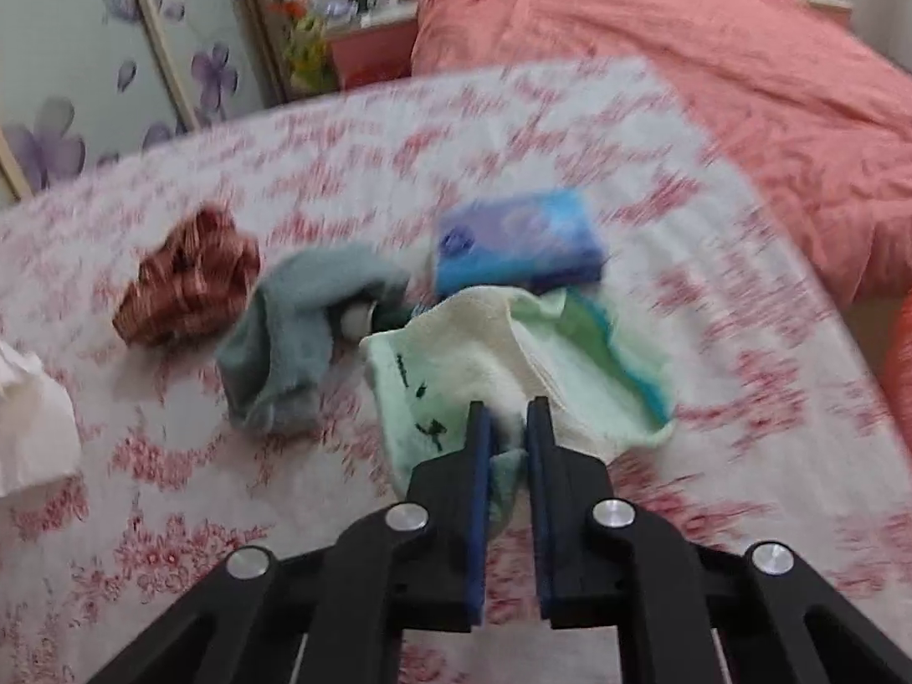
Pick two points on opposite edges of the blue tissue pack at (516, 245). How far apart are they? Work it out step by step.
Real span ≈ 7.0 cm
Edge pixels: (437, 255), (597, 235)
Apparent span = √((597 − 437)² + (255 − 235)²) = 161 px
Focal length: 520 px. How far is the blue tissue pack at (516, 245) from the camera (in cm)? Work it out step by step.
Depth = focal length × real span ÷ apparent span = 520 × 7.0 ÷ 161 = 22.6 cm
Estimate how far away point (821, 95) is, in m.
0.945
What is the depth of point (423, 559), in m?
0.071
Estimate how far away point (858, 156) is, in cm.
72.8
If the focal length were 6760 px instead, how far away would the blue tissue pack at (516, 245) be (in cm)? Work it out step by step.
Depth = focal length × real span ÷ apparent span = 6760 × 7.0 ÷ 161 = 293.9 cm
